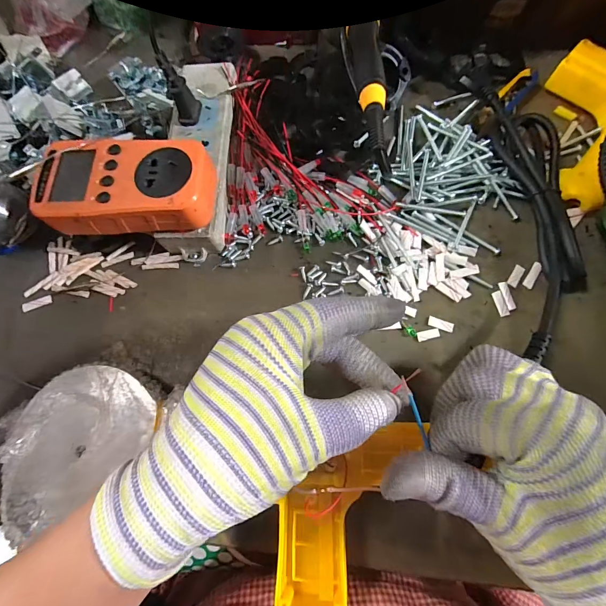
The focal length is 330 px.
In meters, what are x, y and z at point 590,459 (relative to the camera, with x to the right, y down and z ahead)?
(0.112, 0.061, 0.126)

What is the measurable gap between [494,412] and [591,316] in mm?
183

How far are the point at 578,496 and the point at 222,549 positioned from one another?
0.713 ft

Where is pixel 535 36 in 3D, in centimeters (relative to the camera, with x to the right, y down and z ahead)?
(23.2, -26.7, 32.7)

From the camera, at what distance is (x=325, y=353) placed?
0.177m

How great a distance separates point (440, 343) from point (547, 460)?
130mm

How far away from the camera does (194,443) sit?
12.9 centimetres

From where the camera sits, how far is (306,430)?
14.0 centimetres

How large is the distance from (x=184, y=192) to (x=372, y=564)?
283mm

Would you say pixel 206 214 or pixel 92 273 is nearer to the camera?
pixel 206 214

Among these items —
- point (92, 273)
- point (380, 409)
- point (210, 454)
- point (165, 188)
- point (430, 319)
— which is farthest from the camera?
point (92, 273)

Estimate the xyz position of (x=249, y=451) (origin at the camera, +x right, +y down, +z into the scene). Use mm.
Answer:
(-21, 58, 128)

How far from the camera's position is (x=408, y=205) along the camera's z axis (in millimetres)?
289

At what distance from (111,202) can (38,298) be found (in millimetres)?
127

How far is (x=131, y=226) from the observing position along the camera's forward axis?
24.9 cm

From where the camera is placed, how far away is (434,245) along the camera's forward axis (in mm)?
279

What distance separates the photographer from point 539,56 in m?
0.324

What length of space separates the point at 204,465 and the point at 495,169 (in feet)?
1.082

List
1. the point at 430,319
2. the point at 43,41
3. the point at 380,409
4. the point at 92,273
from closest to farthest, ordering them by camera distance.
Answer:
the point at 380,409
the point at 430,319
the point at 92,273
the point at 43,41

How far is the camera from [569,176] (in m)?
0.277

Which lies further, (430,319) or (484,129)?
(484,129)

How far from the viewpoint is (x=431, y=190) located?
0.955 feet

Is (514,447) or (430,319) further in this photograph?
(430,319)
